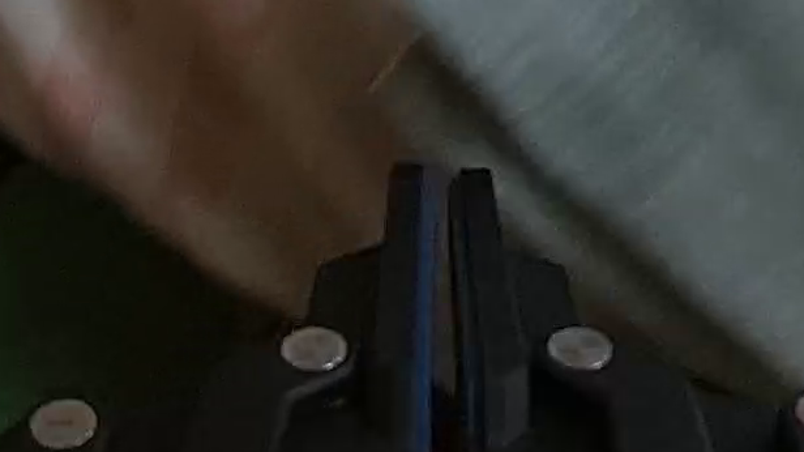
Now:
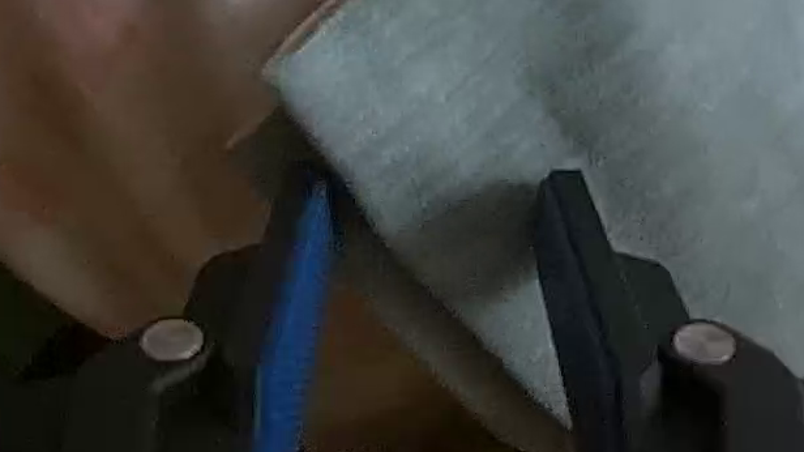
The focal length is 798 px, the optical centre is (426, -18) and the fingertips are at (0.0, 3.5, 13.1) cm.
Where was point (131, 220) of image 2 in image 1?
[297, 183]
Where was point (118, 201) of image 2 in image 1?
[283, 166]
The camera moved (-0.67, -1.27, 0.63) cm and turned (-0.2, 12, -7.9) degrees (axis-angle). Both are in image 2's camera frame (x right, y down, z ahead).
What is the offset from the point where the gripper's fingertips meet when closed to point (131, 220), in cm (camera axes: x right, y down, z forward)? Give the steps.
In image 1: (297, 183)
Lens distortion: too large to triangulate
Depth by eye ≈ 15.2 cm
Right of the camera ≈ -6.1 cm
Down from the camera ≈ 4.9 cm
From the fingertips = (right, down, depth) - fingertips = (-6.1, 4.9, 15.2) - (0.0, 3.5, 13.1) = (-6.1, 1.4, 2.1) cm
Between the fingers? no
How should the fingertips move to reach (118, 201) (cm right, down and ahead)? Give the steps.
In image 1: (283, 166)
Lens distortion: too large to triangulate
Depth by eye ≈ 15.1 cm
Right of the camera ≈ -6.3 cm
Down from the camera ≈ 4.5 cm
From the fingertips = (right, down, depth) - fingertips = (-6.3, 4.5, 15.1) - (0.0, 3.5, 13.1) = (-6.3, 1.0, 2.0) cm
Between the fingers? no
